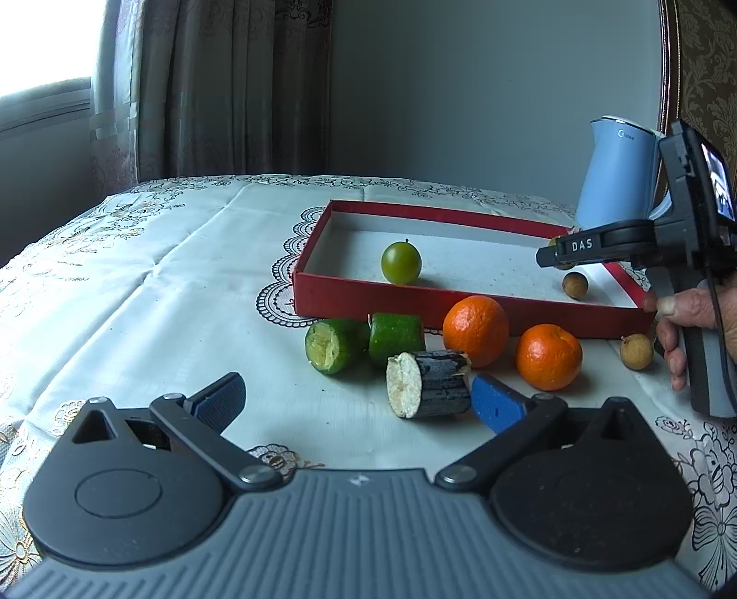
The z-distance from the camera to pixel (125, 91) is 53.4 centimeters.
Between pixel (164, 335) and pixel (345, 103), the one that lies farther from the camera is pixel (345, 103).
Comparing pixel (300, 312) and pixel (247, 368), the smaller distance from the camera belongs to pixel (247, 368).
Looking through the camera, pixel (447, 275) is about 30.8 centimeters away.
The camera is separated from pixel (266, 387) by 18.0 centimeters.
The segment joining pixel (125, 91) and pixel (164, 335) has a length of 69.3 centimeters.
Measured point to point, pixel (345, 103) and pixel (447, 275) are 116.7 centimeters apart.
